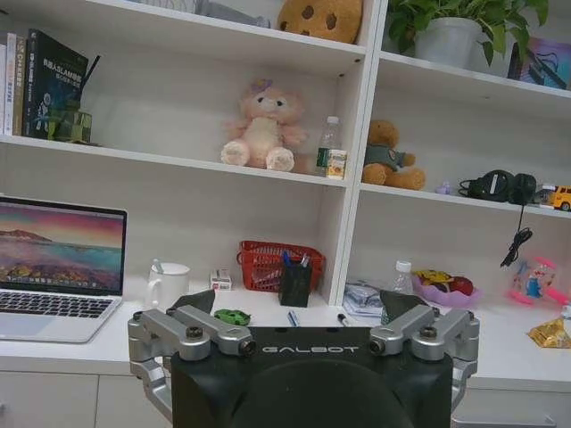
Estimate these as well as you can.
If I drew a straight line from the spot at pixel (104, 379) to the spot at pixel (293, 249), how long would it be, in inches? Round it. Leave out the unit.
28
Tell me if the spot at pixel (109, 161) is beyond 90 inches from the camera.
no
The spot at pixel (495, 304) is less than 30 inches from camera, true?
no
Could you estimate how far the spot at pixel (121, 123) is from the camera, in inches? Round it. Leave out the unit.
41
